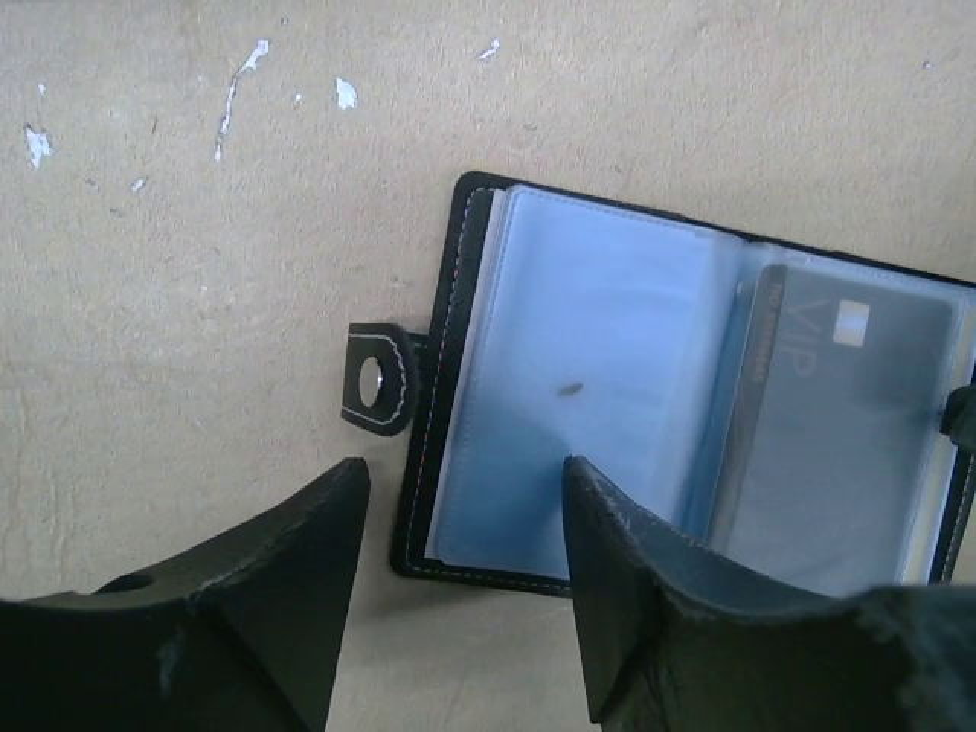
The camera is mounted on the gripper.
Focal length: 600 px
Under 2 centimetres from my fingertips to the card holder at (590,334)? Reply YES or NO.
NO.
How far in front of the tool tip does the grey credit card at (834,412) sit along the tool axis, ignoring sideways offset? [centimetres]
Approx. 0.8 centimetres.
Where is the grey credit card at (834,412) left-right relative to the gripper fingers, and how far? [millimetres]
92 millimetres right.
